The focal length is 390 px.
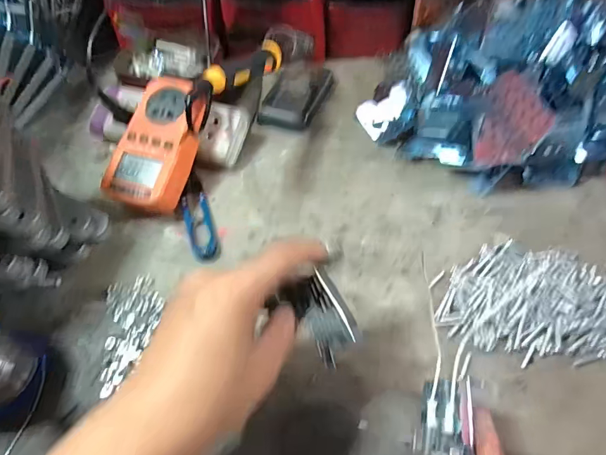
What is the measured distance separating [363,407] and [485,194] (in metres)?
0.227

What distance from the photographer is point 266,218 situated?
14.82 inches

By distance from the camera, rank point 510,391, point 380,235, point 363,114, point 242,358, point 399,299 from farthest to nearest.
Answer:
1. point 363,114
2. point 380,235
3. point 399,299
4. point 510,391
5. point 242,358

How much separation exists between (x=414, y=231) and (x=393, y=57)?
0.791 ft

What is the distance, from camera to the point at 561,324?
0.285 meters

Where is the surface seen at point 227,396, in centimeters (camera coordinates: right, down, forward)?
(-3.5, 7.8, 18.3)

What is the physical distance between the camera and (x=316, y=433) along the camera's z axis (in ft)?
0.874

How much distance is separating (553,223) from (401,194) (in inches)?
5.41

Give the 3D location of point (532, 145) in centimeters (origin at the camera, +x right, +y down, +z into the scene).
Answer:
(20.5, -7.3, 34.6)

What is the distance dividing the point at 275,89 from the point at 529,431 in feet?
1.362

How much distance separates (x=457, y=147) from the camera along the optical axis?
400 millimetres

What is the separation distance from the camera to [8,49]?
1.435 feet

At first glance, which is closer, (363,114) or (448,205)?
(448,205)

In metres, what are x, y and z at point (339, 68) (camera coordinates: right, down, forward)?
(0.048, -0.207, 0.511)

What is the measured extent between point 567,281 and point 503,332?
0.069 metres

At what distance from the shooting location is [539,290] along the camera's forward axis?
11.75 inches

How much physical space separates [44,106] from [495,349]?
0.553 meters

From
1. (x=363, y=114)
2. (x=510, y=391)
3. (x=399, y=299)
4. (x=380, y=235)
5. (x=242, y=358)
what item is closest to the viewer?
(x=242, y=358)

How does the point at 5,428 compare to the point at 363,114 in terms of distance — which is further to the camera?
the point at 363,114

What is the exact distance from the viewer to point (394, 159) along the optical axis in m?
0.411

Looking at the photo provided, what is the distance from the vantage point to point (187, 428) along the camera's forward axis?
0.173m

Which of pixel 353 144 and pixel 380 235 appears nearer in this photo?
pixel 380 235

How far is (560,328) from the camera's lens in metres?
0.284
